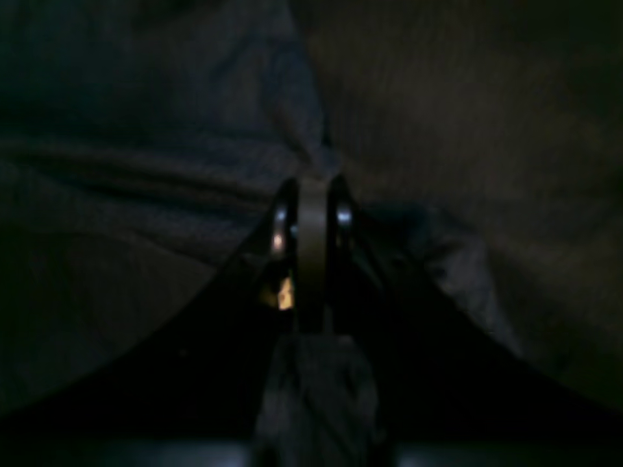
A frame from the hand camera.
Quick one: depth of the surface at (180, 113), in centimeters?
Around 15.1cm.
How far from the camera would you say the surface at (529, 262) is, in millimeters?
Around 144mm.
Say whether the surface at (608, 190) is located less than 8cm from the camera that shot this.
No.
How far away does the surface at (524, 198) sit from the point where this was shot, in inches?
Around 5.5in.
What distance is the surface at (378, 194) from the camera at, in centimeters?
Around 14.5cm.
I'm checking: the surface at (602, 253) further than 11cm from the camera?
Yes.
